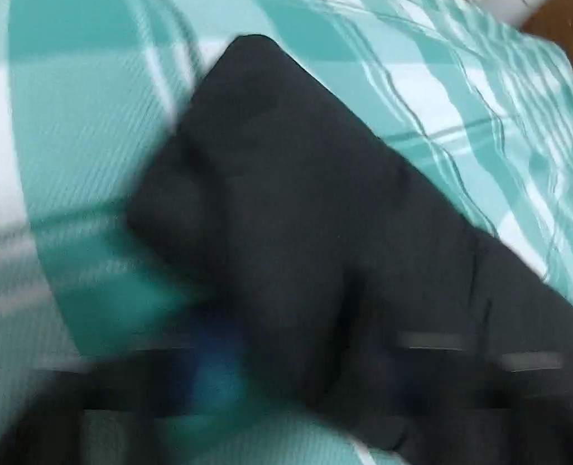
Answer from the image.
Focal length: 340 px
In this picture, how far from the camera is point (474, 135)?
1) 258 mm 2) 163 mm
1) 258 mm
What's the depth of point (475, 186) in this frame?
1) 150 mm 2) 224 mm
2) 224 mm
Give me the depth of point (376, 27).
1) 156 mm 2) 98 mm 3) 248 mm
3) 248 mm
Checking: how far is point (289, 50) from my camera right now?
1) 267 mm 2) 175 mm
2) 175 mm
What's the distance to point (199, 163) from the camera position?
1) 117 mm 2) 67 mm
1) 117 mm
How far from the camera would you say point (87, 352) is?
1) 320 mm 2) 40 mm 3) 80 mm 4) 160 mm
3) 80 mm
